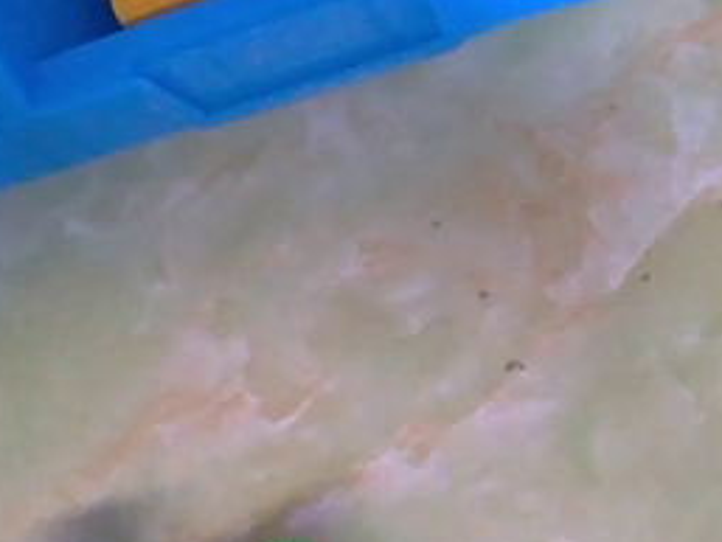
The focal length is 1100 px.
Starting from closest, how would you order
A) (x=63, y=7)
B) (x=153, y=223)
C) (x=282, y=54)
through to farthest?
(x=282, y=54) → (x=63, y=7) → (x=153, y=223)

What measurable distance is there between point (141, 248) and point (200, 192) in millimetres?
23

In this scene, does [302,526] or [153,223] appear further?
[153,223]

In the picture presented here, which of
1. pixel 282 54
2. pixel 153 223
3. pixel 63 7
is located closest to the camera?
pixel 282 54

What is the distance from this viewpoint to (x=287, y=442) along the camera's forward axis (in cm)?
27.9

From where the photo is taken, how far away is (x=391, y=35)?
25.8cm

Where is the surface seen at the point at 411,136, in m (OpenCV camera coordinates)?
(0.013, -0.036, 0.288)

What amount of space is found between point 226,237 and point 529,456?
0.332 feet

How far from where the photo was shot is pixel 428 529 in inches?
10.31

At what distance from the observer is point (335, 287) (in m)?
0.285

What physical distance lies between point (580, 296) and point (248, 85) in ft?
0.313

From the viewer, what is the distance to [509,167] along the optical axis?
27.6cm

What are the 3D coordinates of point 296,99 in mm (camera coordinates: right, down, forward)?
(-18, -48, 302)

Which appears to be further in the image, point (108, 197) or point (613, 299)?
point (108, 197)

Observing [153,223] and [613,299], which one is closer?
[613,299]

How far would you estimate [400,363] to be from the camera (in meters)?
0.274

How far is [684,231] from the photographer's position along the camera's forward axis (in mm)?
258

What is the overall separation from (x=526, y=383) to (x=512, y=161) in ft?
0.184

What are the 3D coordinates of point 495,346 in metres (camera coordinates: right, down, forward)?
(0.032, 0.018, 0.267)

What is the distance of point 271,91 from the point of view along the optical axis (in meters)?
0.273

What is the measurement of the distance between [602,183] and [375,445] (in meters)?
0.085

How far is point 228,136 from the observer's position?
0.307 metres

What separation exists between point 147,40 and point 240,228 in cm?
6.3
